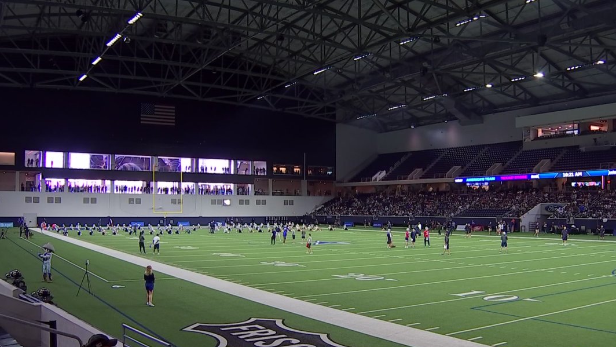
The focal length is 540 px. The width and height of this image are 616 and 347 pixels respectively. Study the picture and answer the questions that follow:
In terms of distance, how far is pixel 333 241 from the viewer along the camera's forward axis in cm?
4110

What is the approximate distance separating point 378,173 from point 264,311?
64077mm

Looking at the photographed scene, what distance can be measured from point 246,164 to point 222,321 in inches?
2382

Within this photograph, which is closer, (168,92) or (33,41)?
(33,41)

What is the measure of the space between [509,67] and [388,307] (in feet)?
120

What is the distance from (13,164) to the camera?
59.2 metres

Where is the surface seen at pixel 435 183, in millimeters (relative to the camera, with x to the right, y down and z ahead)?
(17399, 1424, 74097)

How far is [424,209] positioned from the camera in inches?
2548

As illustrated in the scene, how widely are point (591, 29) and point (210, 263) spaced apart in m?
28.2

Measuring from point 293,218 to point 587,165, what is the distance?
37967 mm

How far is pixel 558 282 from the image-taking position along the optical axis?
65.4 feet

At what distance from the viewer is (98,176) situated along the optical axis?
210 ft

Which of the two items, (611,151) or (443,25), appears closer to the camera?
(443,25)

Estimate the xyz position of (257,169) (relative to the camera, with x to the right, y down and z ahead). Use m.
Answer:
(-6.89, -0.56, 74.28)

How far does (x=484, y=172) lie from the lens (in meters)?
63.9

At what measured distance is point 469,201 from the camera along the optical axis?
62542 mm

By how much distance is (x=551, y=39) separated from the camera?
38.3 m

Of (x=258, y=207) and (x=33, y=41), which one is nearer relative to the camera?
(x=33, y=41)

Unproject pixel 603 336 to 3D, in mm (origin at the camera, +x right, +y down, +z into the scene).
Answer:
(6453, 3554, 11907)

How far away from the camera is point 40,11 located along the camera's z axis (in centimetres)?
4090

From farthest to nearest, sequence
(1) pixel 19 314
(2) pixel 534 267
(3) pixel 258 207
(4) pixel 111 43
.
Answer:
(3) pixel 258 207
(4) pixel 111 43
(2) pixel 534 267
(1) pixel 19 314

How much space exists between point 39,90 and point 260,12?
34088 mm

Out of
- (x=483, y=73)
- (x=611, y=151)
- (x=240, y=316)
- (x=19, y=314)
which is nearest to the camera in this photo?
(x=19, y=314)
